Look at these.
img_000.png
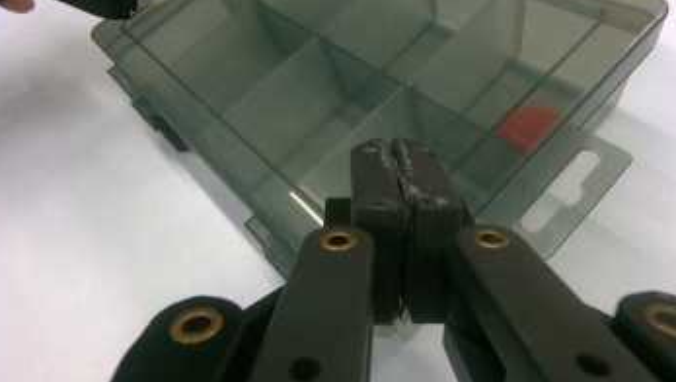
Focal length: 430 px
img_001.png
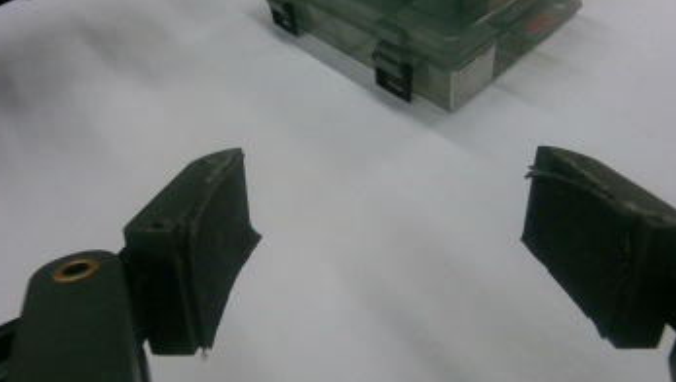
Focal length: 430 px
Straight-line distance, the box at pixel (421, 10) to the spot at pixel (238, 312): 17.5cm.
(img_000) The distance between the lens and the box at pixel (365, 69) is 15.9cm.
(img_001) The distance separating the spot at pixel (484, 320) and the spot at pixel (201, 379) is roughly 11.8cm.
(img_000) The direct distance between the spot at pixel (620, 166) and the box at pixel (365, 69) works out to 9.1cm.
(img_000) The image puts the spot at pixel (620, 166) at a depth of 11.6cm.
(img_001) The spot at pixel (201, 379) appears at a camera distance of 17.8cm.
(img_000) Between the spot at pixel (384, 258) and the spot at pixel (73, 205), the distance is 20.6cm.
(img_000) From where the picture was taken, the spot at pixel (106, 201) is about 21.9cm away.
